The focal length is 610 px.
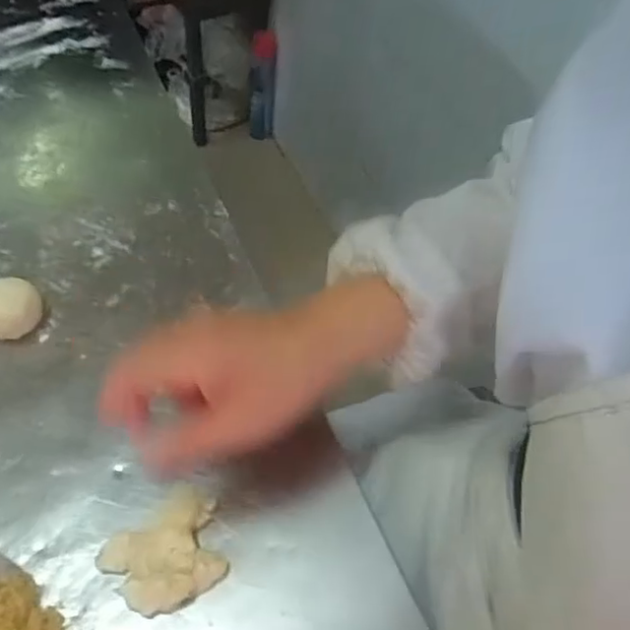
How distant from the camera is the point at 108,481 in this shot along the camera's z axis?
40.2cm

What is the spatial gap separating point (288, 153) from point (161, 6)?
0.498m

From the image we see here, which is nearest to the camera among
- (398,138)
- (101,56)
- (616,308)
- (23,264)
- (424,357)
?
(616,308)

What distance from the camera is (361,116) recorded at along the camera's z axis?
162.0cm

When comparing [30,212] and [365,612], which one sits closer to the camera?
[365,612]

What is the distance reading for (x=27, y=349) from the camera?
1.474 feet

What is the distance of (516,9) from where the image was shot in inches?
51.08

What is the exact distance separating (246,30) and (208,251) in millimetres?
1258

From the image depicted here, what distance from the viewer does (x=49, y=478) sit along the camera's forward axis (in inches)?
15.89

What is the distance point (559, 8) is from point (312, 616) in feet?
4.399

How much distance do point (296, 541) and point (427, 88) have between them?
132.6cm

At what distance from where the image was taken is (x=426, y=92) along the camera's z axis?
150.8 centimetres

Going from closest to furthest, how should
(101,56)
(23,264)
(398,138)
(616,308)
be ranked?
(616,308)
(23,264)
(101,56)
(398,138)

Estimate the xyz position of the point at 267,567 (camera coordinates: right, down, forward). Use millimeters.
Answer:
(-31, 158, 387)

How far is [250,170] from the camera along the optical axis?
68.41 inches

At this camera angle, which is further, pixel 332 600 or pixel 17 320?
pixel 17 320

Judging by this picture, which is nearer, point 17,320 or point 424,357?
point 424,357

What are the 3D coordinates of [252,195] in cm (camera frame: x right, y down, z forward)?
(-18.2, -34.4, 174.7)

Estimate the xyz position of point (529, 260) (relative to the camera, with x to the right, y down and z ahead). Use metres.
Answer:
(0.086, -0.022, 0.257)

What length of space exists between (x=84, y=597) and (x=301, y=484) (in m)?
0.153

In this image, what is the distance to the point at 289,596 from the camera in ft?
1.235

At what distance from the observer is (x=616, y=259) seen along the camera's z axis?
245 mm

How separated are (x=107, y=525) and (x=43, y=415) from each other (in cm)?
9.7
